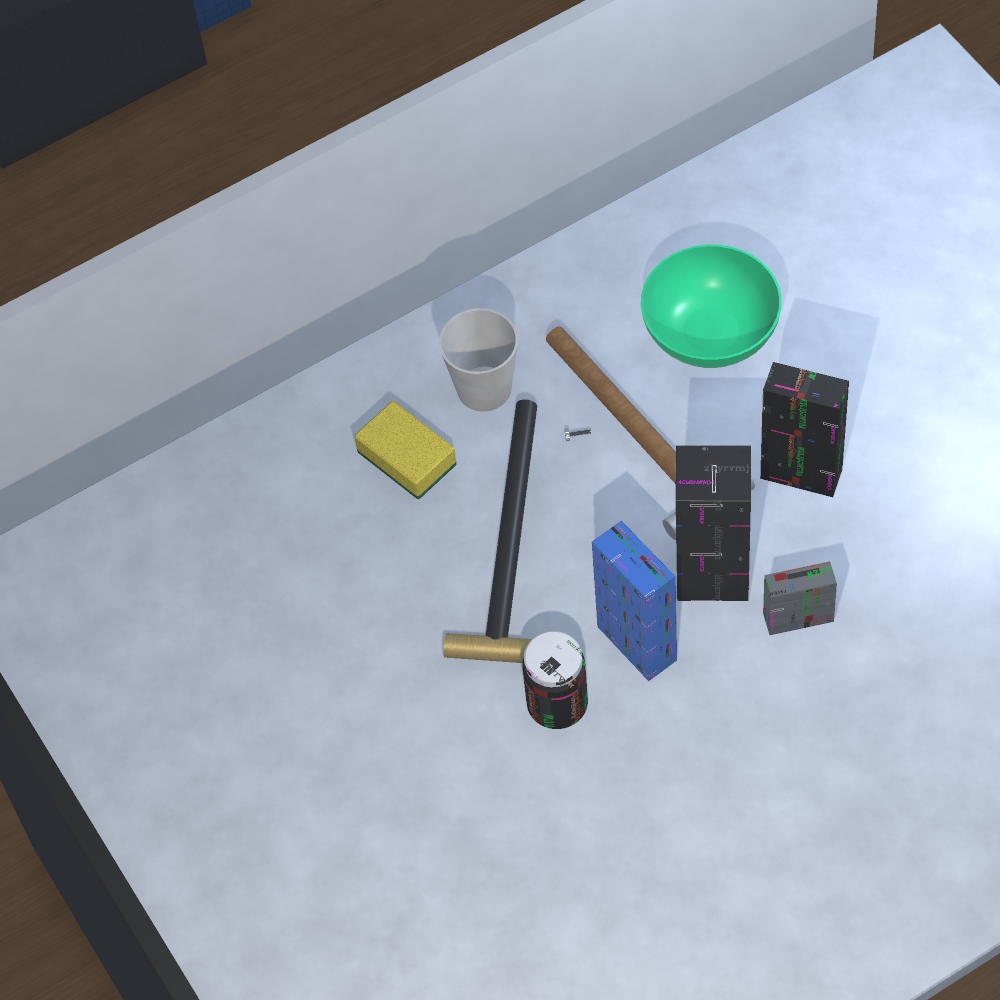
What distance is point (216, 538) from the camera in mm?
3229

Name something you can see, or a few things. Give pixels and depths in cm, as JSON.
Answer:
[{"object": "box", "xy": [635, 600], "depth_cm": 297.4}]

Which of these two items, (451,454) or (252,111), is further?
(252,111)

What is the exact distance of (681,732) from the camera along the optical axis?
3.066 metres

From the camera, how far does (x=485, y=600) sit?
3.166 m

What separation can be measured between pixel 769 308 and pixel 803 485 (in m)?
0.232

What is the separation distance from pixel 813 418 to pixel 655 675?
327 mm

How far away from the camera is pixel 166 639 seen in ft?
10.384

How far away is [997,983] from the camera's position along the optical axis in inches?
144.08

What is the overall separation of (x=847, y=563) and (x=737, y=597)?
13.1 cm

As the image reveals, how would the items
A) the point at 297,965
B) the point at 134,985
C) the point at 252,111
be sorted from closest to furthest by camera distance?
the point at 297,965
the point at 134,985
the point at 252,111

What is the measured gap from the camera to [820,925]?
9.650 feet

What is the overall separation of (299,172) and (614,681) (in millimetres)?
704

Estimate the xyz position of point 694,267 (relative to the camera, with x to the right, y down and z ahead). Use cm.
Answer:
(22.8, -27.2, 334.2)

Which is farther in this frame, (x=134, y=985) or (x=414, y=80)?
(x=414, y=80)

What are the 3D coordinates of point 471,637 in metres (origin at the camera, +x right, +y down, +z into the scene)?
(-0.031, 0.150, 3.114)

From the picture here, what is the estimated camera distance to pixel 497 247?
3639 mm

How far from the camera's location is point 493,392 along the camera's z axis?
10.681 ft
